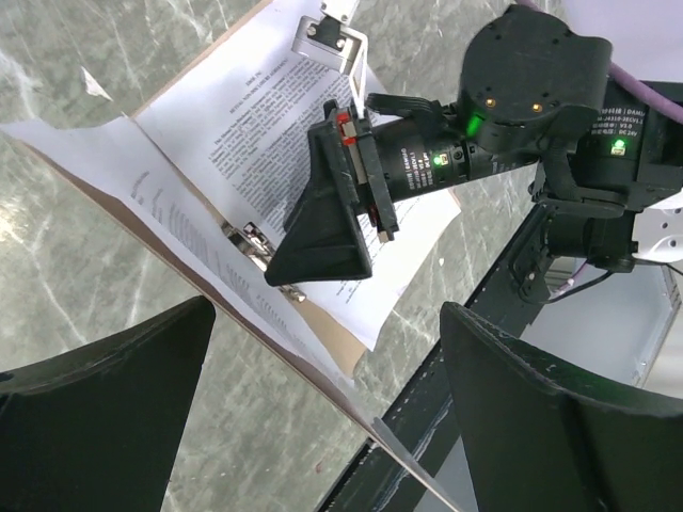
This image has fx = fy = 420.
how far away is the spot at pixel (558, 378) from the camera in this shot
[m] 0.080 m.
How far from the camera would you say the spot at pixel (587, 117) is? [m] 0.206 m.
Compute the depth of the spot at pixel (363, 440) in camera coordinates. [m] 0.459 m.
please estimate depth for the spot at pixel (439, 384)
[m] 0.519 m.
Need depth of the spot at pixel (623, 389) from the camera. [m] 0.073 m.
Does the spot at pixel (527, 118) fall at a range of less than 0.1 m from the camera? Write 1 for yes and 0 for no. 0
Distance from the spot at pixel (439, 384) to the spot at pixel (363, 440)? [m] 0.123 m.
From the spot at pixel (587, 117), how far is the spot at pixel (558, 378)? [m] 0.177 m.
